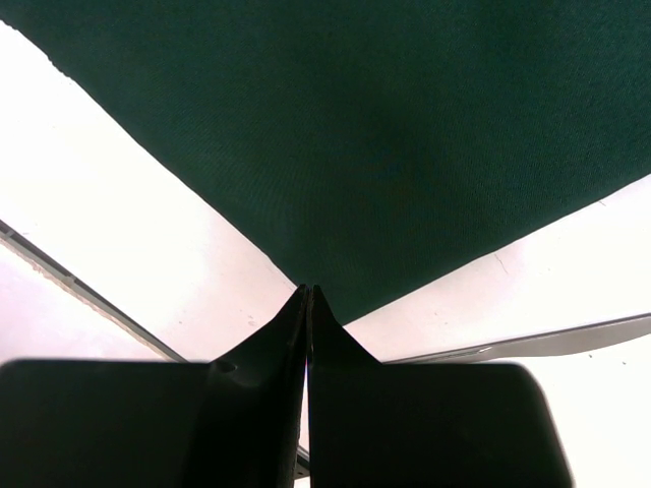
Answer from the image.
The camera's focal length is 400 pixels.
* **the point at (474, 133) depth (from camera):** 19.4 cm.
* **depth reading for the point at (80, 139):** 25.0 cm.
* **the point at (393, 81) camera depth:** 18.8 cm.
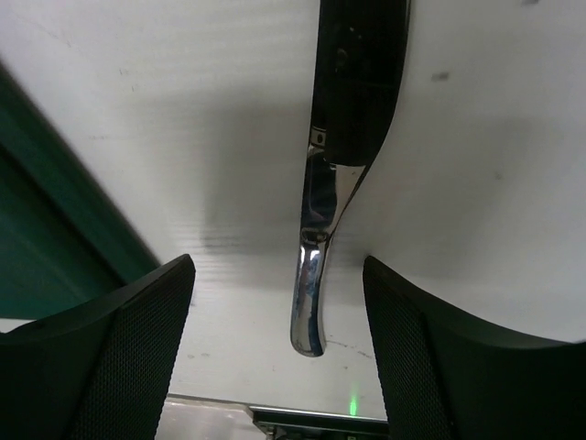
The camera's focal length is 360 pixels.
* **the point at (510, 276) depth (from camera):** 14.4 cm.
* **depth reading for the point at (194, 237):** 15.5 cm.
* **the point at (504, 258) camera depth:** 13.7 cm.
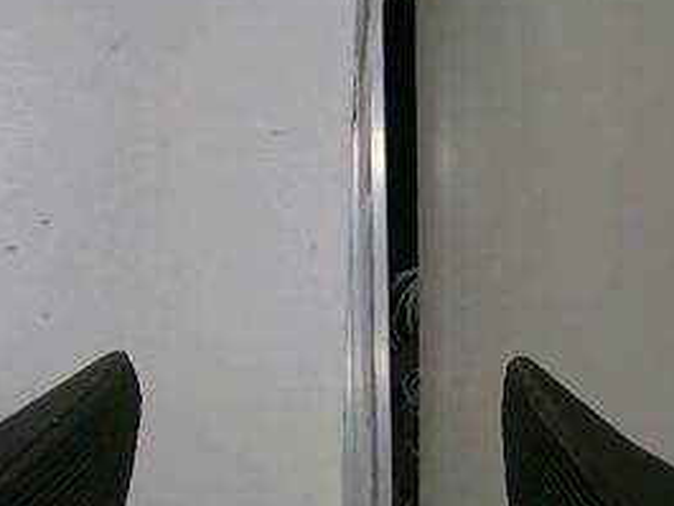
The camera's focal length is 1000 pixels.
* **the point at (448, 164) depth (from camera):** 62.6 cm.
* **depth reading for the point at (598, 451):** 10.3 cm.
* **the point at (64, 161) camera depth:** 53.2 cm.
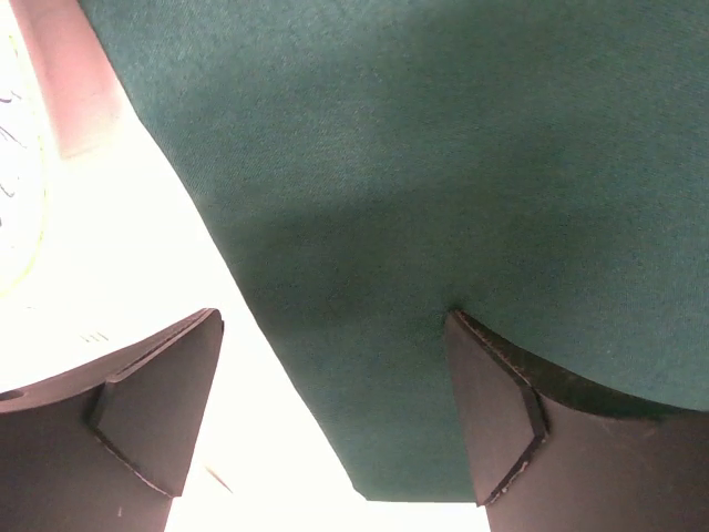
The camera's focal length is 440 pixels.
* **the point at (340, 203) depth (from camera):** 12.9 cm.
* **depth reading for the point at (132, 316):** 19.9 cm.
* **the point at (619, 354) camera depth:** 14.4 cm.
